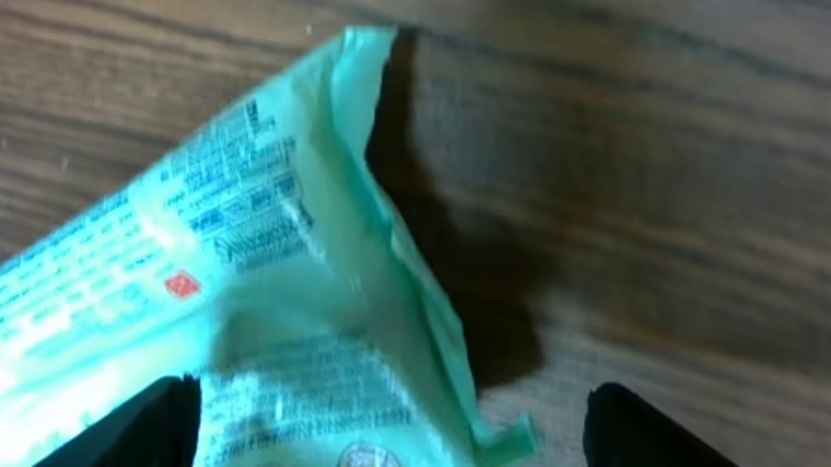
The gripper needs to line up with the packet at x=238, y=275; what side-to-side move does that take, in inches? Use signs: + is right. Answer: -1.0
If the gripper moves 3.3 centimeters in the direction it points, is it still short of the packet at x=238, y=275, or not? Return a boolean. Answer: false
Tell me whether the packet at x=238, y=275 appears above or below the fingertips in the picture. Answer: above
